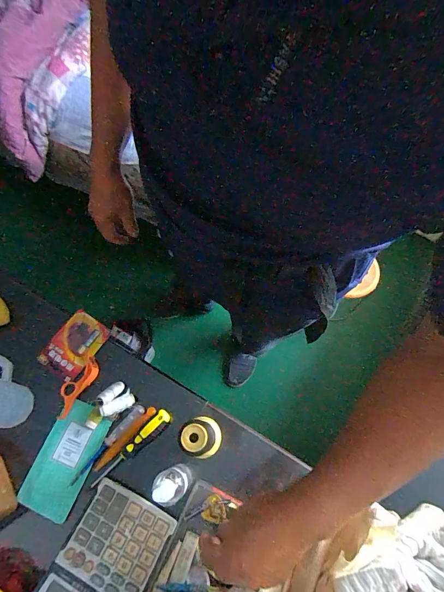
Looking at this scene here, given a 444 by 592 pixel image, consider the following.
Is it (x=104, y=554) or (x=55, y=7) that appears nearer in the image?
(x=104, y=554)

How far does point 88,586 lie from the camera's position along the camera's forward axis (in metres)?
0.432

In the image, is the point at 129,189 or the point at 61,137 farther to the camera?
the point at 61,137

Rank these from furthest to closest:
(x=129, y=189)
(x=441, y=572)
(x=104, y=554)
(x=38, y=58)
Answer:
(x=38, y=58) → (x=129, y=189) → (x=104, y=554) → (x=441, y=572)

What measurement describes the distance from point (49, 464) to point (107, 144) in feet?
1.686

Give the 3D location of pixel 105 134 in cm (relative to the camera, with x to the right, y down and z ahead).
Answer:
(-18.2, -25.1, 50.2)

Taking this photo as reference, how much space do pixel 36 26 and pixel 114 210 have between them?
94.4 cm

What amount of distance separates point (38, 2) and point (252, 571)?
157.9 centimetres

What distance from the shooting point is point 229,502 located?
1.505 feet

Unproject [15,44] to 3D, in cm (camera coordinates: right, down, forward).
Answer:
(-65.0, -79.3, 101.7)

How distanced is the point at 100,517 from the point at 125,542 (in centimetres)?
5.0

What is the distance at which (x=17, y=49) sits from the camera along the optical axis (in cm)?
101.7

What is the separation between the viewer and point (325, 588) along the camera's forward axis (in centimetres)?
36.4

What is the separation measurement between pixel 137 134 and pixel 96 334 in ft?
1.149

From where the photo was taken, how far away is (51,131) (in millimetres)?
1082

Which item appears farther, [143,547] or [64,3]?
[64,3]

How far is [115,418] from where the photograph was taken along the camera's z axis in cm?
53.7

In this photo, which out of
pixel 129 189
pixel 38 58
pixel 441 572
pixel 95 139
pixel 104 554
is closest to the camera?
pixel 441 572

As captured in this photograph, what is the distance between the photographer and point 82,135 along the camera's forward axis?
43.00 inches

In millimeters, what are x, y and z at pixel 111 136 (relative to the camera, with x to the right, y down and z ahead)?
(-174, -250, 505)

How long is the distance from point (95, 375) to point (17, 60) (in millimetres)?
1076

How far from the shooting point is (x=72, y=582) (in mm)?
432

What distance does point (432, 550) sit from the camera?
39.9 cm
